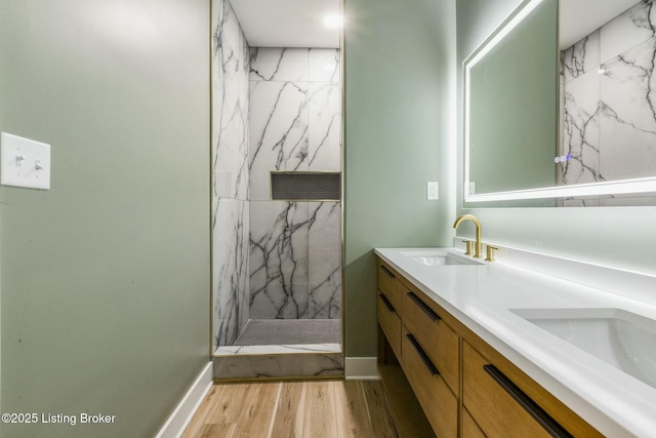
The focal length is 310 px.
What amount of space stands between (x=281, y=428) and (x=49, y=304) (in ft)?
3.94

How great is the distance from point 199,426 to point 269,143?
230 centimetres

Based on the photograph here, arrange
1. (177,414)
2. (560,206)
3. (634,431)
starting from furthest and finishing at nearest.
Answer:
(177,414)
(560,206)
(634,431)

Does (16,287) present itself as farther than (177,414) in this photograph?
No

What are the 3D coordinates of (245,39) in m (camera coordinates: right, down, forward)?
(-0.76, -1.65, 2.89)

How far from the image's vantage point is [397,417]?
4.99ft

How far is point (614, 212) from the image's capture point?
98 cm

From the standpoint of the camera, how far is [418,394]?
3.74ft

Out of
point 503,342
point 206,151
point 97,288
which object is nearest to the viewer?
point 503,342

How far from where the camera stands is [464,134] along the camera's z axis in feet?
6.37

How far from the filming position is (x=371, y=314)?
2006 mm

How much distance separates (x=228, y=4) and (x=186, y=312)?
221 centimetres

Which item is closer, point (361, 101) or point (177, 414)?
point (177, 414)

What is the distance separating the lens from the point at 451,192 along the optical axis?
2049mm

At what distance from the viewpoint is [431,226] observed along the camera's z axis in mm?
2029

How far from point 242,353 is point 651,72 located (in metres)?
2.17

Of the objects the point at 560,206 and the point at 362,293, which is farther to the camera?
the point at 362,293

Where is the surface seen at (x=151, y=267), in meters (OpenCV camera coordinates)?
(-0.68, 0.19, 1.22)

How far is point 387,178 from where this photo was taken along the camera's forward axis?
78.9 inches

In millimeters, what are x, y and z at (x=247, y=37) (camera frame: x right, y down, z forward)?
(-736, -1659, 2879)

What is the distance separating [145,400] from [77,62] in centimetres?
115

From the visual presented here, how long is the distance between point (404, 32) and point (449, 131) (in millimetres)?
689

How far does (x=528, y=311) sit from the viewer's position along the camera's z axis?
30.1 inches
